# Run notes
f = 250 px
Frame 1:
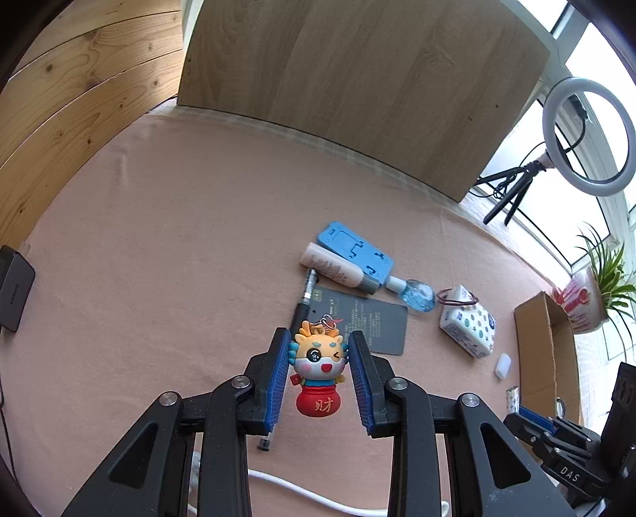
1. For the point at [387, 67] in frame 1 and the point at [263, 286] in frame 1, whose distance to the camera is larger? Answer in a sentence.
Of the two, the point at [387, 67] in frame 1 and the point at [263, 286] in frame 1, the farther is the point at [387, 67] in frame 1.
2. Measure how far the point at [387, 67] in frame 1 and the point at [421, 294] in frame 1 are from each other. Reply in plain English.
Straight-line distance, the point at [387, 67] in frame 1 to the point at [421, 294] in frame 1: 318 millimeters.
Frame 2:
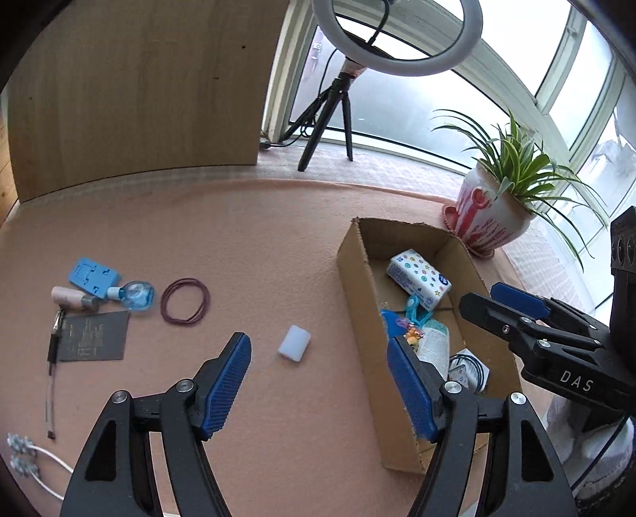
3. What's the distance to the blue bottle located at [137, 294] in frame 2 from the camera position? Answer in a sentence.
In camera coordinates, the blue bottle located at [137, 294] in frame 2 has a depth of 189 millimeters.
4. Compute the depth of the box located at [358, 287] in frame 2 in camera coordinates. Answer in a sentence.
From where the picture was taken, the box located at [358, 287] in frame 2 is about 236 millimeters away.
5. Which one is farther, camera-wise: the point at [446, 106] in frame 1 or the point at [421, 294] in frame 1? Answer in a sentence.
Measured from the camera, the farther of the point at [446, 106] in frame 1 and the point at [421, 294] in frame 1 is the point at [446, 106] in frame 1.
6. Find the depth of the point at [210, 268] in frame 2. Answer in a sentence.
Looking through the camera, the point at [210, 268] in frame 2 is about 247 millimeters away.
